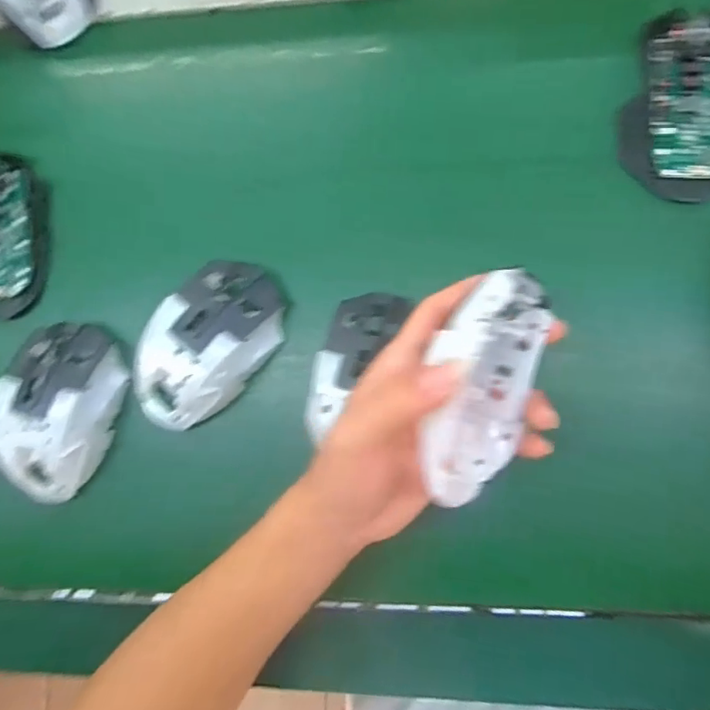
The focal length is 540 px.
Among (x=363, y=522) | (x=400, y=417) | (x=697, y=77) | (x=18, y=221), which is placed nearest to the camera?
(x=400, y=417)

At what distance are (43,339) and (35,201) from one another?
0.103 metres

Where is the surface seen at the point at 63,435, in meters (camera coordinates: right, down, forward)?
(-0.179, 0.049, 0.369)

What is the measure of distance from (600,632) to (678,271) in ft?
0.856

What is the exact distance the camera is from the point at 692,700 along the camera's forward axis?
299mm

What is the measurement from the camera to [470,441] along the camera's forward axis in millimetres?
275

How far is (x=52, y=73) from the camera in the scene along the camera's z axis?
1.381 feet

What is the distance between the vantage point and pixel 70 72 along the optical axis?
1.376 ft

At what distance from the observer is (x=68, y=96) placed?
16.55 inches

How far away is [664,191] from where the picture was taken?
0.314 m

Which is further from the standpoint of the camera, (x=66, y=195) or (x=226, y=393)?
(x=66, y=195)

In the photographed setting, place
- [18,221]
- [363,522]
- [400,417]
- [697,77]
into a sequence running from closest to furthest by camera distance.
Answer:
[400,417], [363,522], [697,77], [18,221]

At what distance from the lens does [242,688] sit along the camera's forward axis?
328 mm

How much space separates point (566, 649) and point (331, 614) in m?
0.144

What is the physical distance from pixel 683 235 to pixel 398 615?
0.336 m

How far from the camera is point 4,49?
0.430 metres

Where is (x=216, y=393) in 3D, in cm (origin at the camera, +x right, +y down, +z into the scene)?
(-8.2, 2.3, 35.1)

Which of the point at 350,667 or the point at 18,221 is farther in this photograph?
the point at 18,221

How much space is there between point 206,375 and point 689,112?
33.6 centimetres

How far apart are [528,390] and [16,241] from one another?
366 mm

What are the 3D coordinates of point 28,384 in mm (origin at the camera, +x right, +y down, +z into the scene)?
(-200, 17, 368)

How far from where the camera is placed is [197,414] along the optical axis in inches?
14.24
